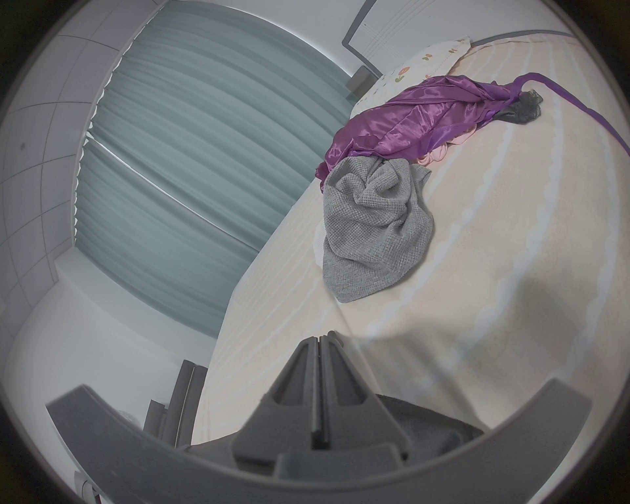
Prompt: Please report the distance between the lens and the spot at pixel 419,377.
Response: About 4.3 in

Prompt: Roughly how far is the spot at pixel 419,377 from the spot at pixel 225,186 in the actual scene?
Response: About 61.0 in

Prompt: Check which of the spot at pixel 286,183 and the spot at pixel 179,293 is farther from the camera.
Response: The spot at pixel 179,293

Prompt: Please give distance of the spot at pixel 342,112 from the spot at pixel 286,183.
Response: About 30.1 in

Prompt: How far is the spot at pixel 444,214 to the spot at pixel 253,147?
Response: About 54.9 in

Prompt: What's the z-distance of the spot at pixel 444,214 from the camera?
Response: About 6.8 in

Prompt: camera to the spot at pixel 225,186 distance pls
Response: About 49.4 in

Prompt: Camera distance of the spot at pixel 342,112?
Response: About 44.8 in

